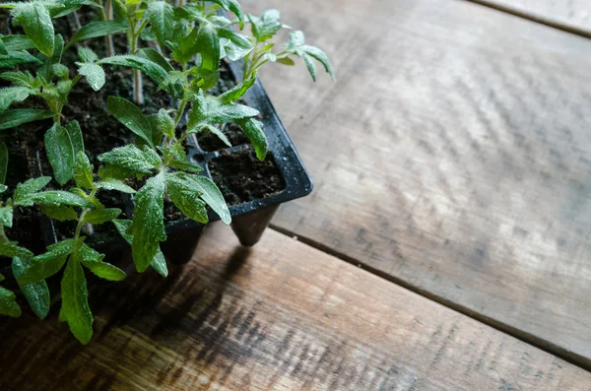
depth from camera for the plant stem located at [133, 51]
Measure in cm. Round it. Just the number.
57

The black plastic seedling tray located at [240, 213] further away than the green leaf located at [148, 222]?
Yes

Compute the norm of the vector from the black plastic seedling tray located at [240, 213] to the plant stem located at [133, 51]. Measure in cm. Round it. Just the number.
11

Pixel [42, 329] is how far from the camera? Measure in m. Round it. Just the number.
0.58

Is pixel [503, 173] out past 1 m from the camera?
No

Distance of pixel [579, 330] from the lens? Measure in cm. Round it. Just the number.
61

